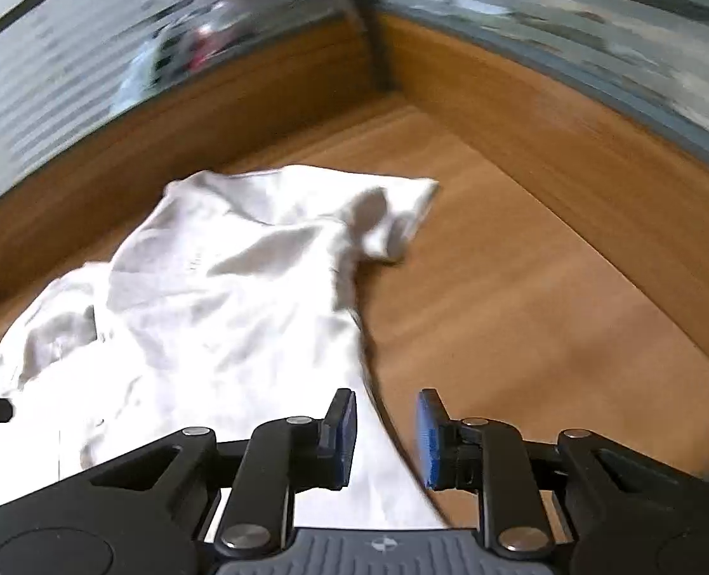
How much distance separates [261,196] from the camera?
1.740 feet

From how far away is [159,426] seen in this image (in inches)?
12.13

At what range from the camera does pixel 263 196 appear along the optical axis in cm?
52.9

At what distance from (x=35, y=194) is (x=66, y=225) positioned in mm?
71

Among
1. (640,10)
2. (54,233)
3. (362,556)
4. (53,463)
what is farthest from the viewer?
(54,233)

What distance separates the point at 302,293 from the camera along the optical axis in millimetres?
370

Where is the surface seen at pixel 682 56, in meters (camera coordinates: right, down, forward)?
(0.178, -0.128, 0.190)

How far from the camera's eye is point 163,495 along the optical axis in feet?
0.211

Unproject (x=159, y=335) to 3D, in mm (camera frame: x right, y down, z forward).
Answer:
(-165, 40, 374)

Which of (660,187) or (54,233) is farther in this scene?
(54,233)

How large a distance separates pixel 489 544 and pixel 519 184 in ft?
1.442

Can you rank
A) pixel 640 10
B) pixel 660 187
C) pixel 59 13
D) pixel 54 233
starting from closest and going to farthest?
pixel 640 10 < pixel 660 187 < pixel 59 13 < pixel 54 233

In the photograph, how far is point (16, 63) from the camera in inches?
18.64

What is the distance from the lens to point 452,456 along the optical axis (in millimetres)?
92

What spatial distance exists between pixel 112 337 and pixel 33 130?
0.394 meters

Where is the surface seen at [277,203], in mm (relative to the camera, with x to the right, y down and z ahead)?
(-84, -91, 508)

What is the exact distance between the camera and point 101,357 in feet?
1.232

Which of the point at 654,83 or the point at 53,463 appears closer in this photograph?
the point at 654,83

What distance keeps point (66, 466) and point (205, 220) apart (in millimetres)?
284

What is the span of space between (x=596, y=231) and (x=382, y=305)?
0.630 feet

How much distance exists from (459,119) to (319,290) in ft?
0.911

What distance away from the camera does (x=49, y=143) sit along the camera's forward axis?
55.9cm
